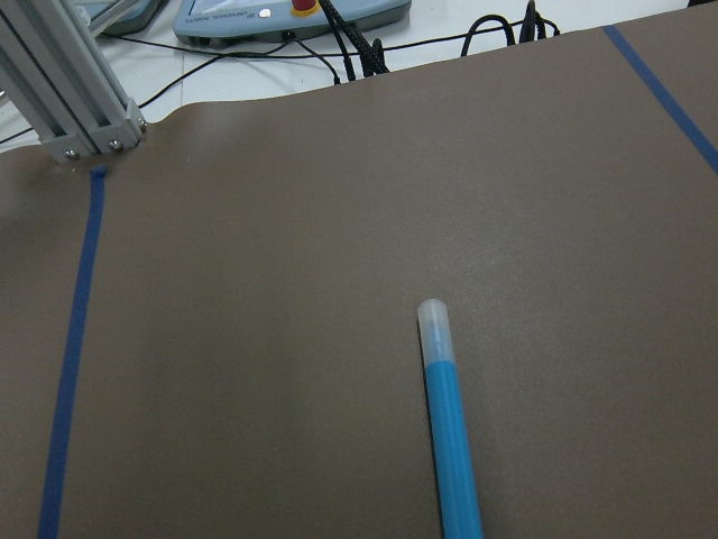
Please report the distance between the lens and the spot at [156, 218]. Reply in plain English.
Close to 35.2 centimetres.

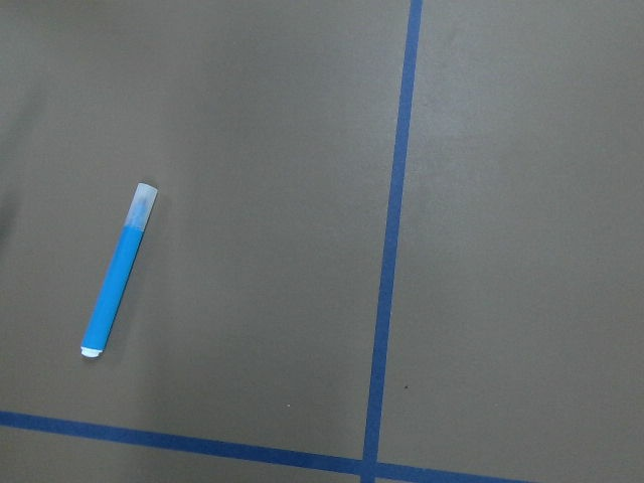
Please report the distance between the lens and the spot at [85, 316]. Reply in plain English.
Close to 35.1 centimetres.

